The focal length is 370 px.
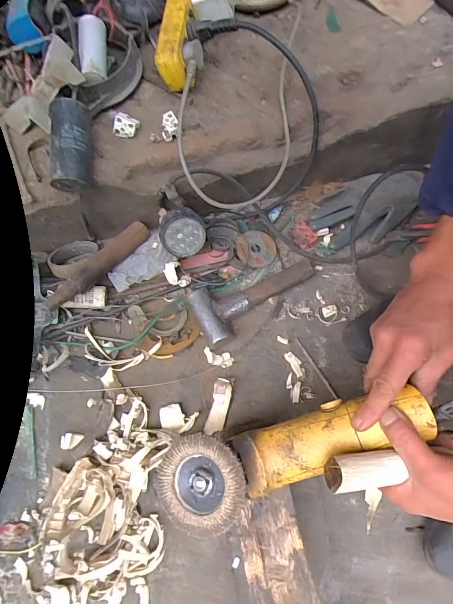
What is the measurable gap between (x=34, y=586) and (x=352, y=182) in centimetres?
75.4

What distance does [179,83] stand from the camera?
505 millimetres

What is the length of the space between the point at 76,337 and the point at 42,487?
22.0cm

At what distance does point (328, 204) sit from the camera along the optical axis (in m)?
0.621

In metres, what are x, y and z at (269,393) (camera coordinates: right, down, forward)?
(0.063, 0.136, 0.545)

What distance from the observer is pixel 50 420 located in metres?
0.559

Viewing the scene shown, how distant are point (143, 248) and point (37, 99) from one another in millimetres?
234

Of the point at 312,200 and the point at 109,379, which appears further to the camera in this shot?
the point at 312,200

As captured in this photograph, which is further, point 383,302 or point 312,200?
point 312,200

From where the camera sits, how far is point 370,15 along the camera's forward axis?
542 millimetres

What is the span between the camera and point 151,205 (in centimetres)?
58.3

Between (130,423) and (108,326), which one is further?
(108,326)

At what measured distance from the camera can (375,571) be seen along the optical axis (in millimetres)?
471

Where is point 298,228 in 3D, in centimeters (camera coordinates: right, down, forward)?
(11.7, -12.0, 60.5)

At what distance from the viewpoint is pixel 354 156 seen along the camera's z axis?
58.8 centimetres

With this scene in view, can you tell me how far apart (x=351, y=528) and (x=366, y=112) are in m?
0.572

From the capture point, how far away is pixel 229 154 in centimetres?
54.5

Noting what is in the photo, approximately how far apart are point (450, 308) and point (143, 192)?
428 mm

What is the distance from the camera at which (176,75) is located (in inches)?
19.46

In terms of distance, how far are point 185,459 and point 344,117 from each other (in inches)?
19.69

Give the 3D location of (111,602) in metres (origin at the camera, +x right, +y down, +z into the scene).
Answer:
(-0.146, 0.384, 0.468)
